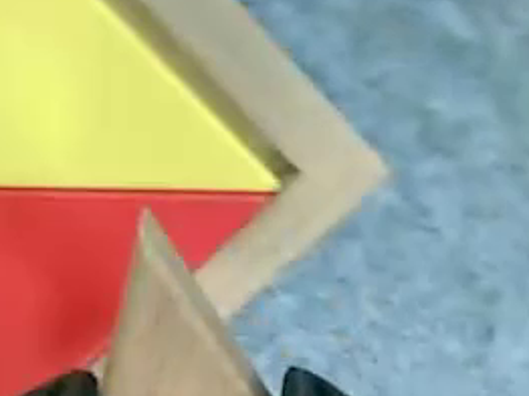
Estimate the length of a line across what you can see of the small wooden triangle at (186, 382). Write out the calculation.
True size ≈ 2.2 cm
Edge pixels: (102, 370), (268, 395)
Size in pixels = √((268 − 102)² + (395 − 370)²) = 168 px
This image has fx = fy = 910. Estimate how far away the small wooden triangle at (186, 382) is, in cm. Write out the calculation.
Depth = focal length × true size / size in pixels = 910 × 2.2 / 168 = 11.9 cm
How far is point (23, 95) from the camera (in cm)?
13.1
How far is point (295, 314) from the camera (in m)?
0.15
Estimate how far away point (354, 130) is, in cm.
13.4
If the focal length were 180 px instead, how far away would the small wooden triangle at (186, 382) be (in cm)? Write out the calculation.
Depth = focal length × true size / size in pixels = 180 × 2.2 / 168 = 2.4 cm
